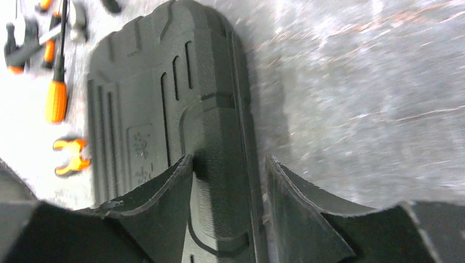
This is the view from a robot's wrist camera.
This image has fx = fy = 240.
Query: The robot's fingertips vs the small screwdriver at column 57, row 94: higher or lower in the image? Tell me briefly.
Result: The robot's fingertips are lower in the image.
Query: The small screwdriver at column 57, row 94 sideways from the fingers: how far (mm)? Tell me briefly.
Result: Maybe 262 millimetres left.
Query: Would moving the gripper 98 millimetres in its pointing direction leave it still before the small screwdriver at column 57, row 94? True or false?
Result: true
